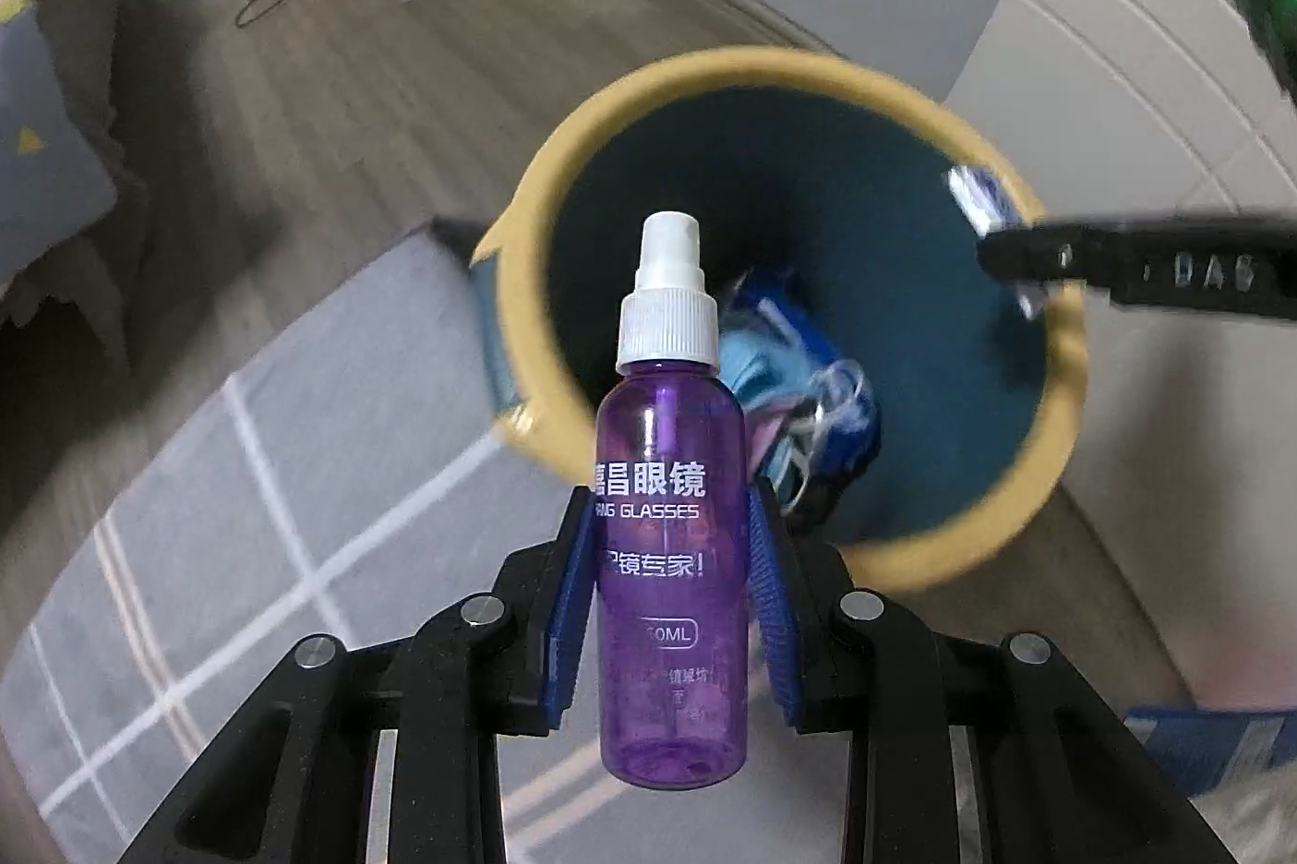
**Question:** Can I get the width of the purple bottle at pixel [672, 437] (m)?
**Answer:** 0.029 metres.

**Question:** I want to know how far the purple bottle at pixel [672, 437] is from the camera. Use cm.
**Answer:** 10.7 centimetres.

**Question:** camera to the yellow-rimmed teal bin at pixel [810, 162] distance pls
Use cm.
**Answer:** 31.6 centimetres.

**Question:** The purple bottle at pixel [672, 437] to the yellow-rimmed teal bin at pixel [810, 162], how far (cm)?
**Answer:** 26.0 centimetres.

